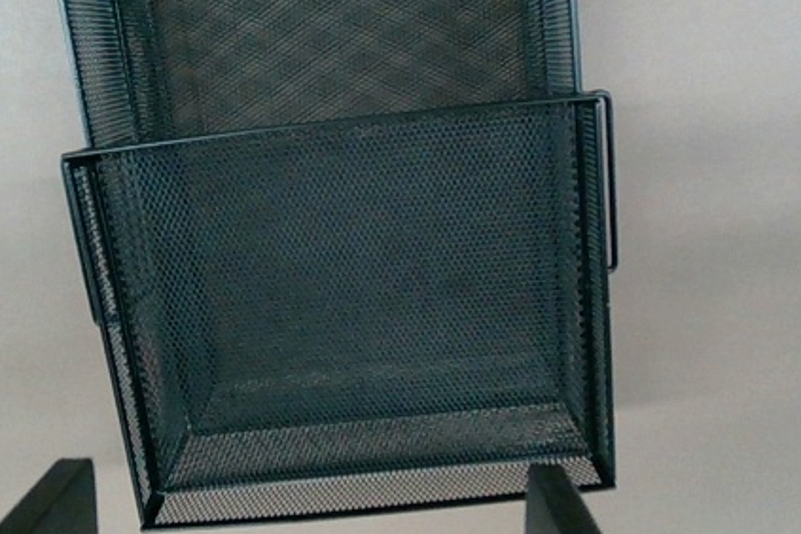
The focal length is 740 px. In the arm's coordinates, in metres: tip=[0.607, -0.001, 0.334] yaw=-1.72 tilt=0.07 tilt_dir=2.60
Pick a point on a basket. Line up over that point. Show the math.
Basket: at (427, 320)
Where the gripper would land: (359, 213)
Gap right in the image ≈ 0.046 m
Gap up in the image ≈ -0.076 m
Image right, in the arm's axes = (cos(yaw), sin(yaw)) = (cos(-1.72), sin(-1.72)) = (-0.149, -0.989)
Image up, in the arm's axes = (-sin(yaw), cos(yaw)) = (0.989, -0.149)
Move = gap right · image right + gap up · image up = 0.046 · (-0.149, -0.989) + (-0.076) · (0.989, -0.149) = (-0.082, -0.034) m
Goal = tip + move = (0.607, -0.001) + (-0.082, -0.034) = (0.525, -0.035) m
Distance to move = √((-0.082)² + (-0.034)²) = 0.089 m
Lined up already (within 0.02 m)? 0.089 ≥ 0.02, so no
